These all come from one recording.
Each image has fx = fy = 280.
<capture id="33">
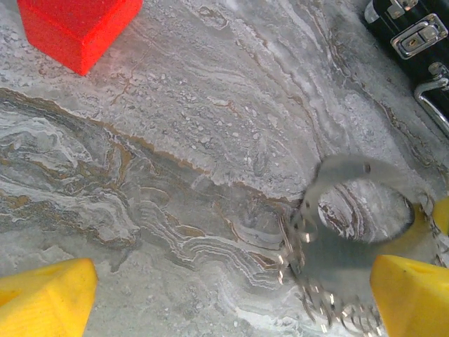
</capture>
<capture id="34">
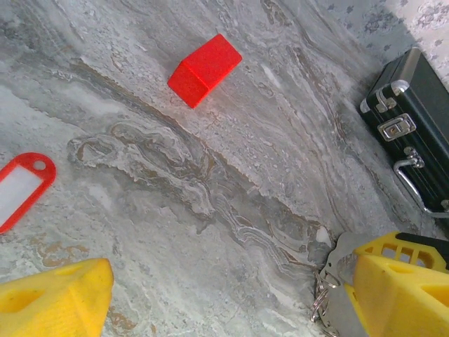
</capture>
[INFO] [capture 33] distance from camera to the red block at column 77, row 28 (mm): 119
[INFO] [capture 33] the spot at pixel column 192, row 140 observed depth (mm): 166
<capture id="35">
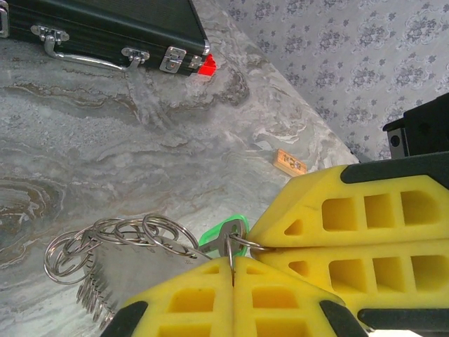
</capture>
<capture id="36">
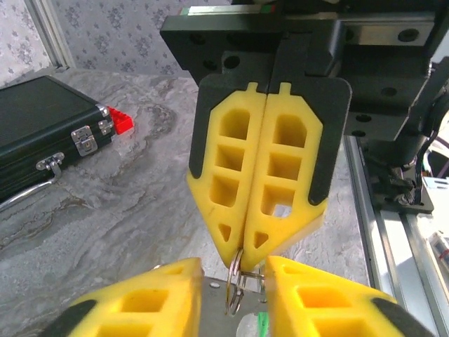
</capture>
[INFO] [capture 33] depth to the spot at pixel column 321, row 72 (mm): 237
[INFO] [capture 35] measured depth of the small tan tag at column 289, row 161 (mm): 454
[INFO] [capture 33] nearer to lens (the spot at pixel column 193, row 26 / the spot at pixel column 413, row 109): spot at pixel column 193, row 26
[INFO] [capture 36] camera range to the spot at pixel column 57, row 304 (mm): 257
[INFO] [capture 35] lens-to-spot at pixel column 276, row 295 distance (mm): 72
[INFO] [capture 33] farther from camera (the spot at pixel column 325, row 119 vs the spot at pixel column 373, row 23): spot at pixel column 373, row 23
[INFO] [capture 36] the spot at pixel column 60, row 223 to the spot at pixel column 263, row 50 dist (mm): 329
